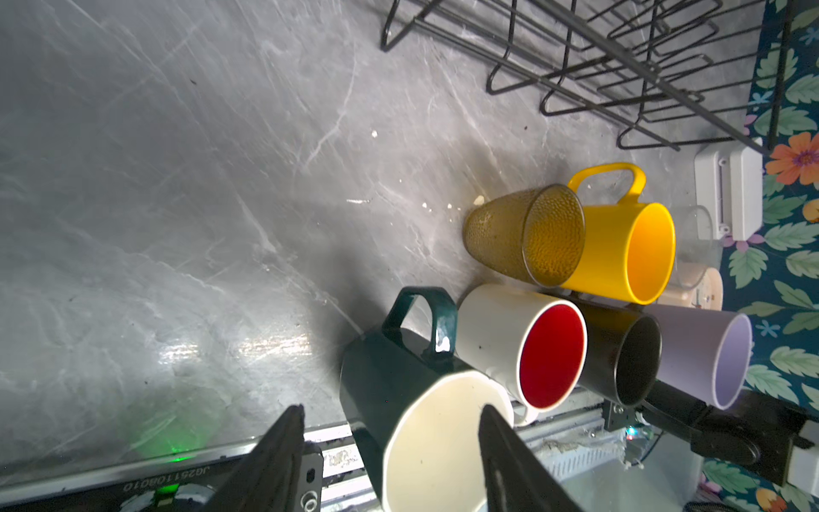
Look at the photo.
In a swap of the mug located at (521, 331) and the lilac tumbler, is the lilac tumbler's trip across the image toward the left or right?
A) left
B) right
A
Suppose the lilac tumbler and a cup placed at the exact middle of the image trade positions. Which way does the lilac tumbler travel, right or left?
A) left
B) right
A
